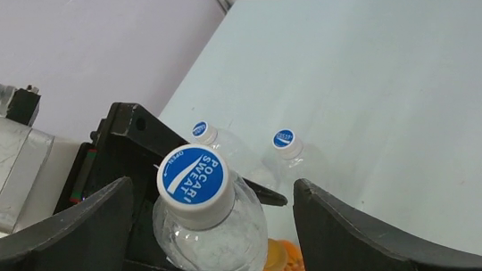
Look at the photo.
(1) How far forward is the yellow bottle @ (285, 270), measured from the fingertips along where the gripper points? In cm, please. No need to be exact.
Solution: approx. 8 centimeters
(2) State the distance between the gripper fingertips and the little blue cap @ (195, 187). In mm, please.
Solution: approx. 15 millimeters
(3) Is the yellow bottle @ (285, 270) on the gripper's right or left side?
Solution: right
